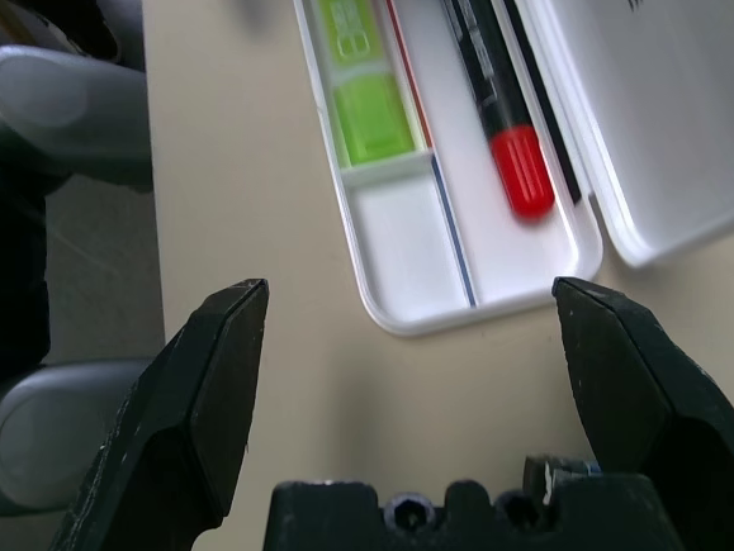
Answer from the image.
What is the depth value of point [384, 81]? 7 inches
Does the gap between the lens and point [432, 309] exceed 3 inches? yes
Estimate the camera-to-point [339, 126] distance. 7 inches
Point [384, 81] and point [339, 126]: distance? 1 inch
